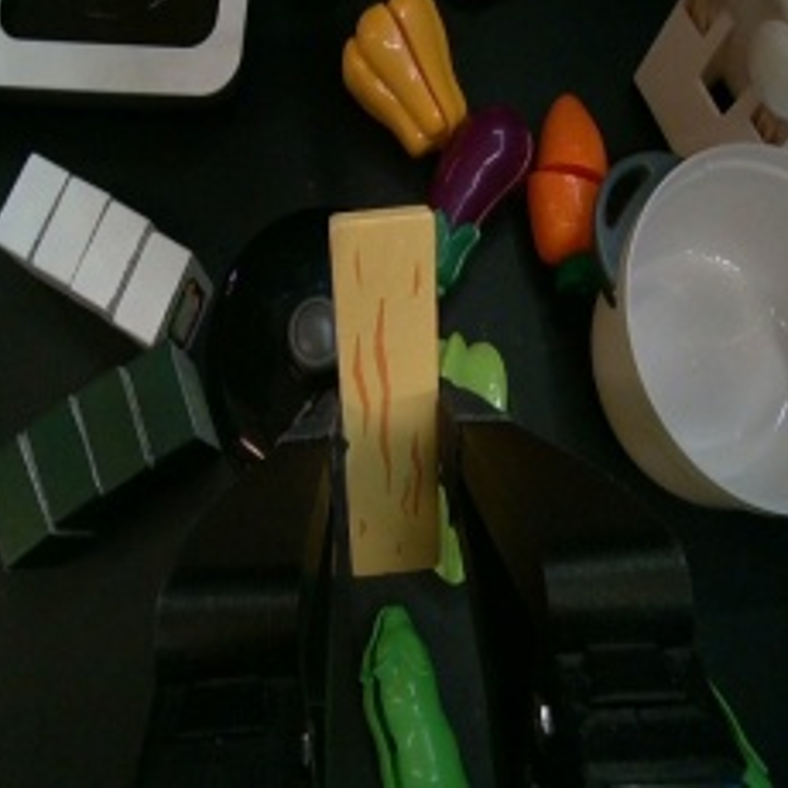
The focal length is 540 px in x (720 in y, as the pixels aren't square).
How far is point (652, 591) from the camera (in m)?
0.071
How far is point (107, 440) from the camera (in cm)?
22.4
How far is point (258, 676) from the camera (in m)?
0.070
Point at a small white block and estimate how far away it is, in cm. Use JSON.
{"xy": [18, 227], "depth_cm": 24.3}
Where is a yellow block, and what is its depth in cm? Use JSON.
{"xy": [382, 258], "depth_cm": 11.8}
